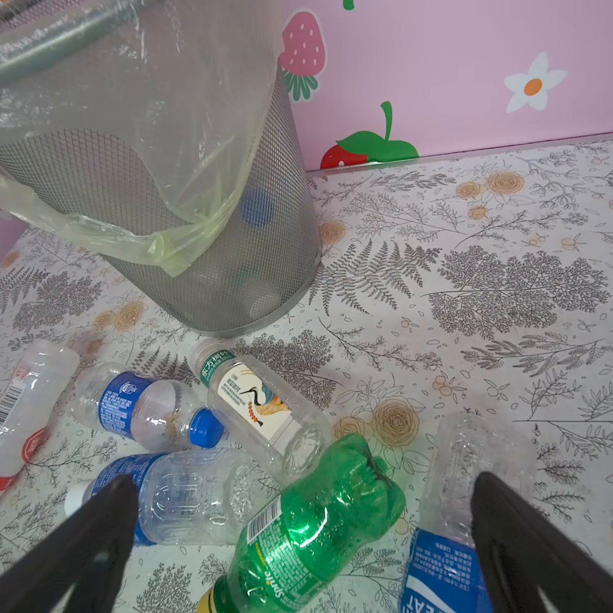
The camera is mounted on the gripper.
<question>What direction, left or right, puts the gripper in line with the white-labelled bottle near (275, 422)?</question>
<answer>left</answer>
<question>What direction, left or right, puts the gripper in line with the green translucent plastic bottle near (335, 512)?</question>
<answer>right</answer>
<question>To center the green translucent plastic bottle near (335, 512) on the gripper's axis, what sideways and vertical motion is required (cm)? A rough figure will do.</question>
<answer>right 2 and down 12</answer>
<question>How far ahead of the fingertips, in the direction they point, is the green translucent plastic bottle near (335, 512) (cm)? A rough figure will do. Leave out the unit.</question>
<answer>8</answer>
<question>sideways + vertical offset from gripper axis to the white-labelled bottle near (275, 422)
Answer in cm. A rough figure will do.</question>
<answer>left 2 and down 10</answer>
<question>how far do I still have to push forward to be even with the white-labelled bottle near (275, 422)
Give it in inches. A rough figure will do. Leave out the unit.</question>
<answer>5</answer>
